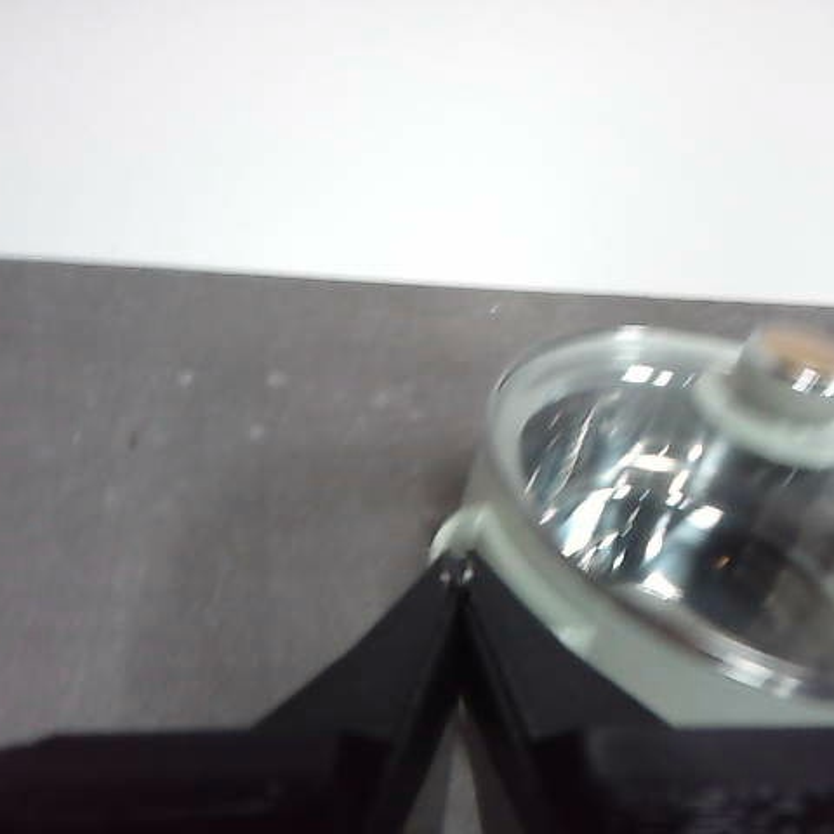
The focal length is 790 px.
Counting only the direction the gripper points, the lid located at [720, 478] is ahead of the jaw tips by 11.0 inches.
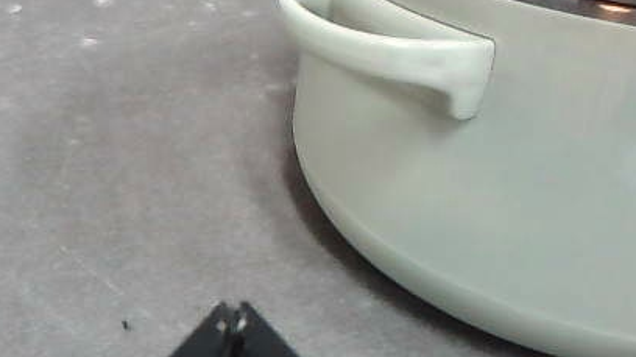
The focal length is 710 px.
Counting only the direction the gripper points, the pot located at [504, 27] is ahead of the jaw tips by 2.9 inches.
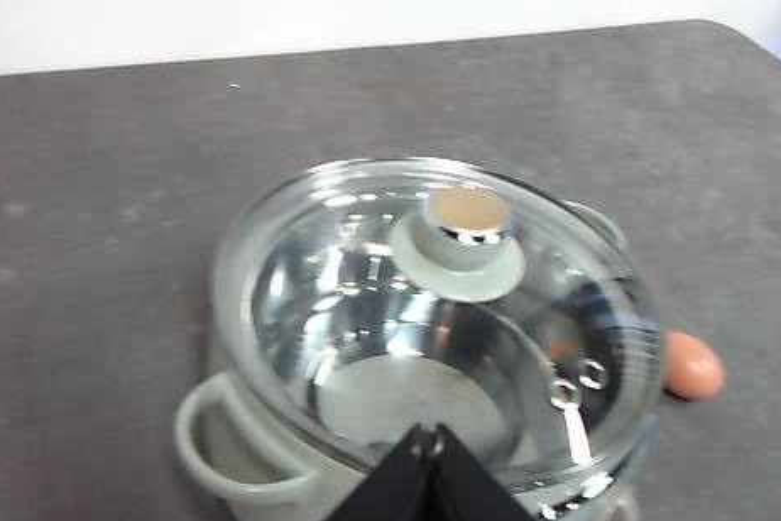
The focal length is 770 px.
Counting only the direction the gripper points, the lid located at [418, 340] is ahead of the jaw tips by 14.5 inches.
